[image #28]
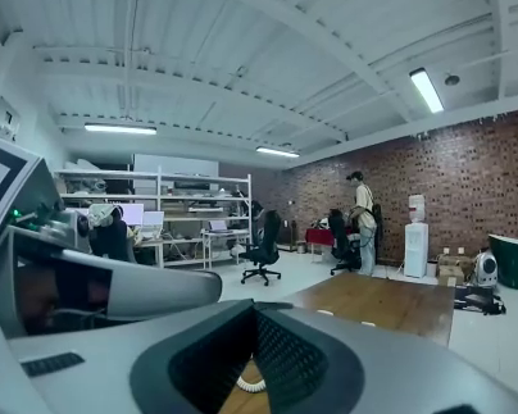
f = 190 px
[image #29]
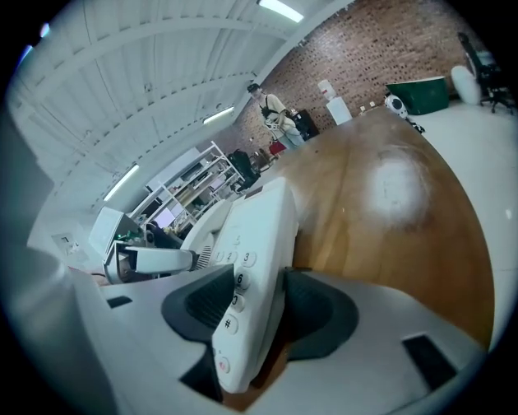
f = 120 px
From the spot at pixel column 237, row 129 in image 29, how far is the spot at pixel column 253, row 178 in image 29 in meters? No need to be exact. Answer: 3.3 metres.
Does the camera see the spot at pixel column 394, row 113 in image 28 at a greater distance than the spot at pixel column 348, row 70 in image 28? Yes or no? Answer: Yes.
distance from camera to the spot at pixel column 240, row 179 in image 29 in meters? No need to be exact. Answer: 3.6 metres.
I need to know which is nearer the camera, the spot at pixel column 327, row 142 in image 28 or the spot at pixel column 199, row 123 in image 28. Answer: The spot at pixel column 199, row 123 in image 28.
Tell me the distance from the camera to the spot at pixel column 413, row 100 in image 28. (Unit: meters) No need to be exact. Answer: 2.4 metres.
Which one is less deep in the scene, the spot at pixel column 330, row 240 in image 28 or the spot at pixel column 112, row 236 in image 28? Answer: The spot at pixel column 112, row 236 in image 28.
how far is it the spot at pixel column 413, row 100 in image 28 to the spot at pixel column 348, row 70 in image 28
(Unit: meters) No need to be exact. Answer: 1.4 metres.
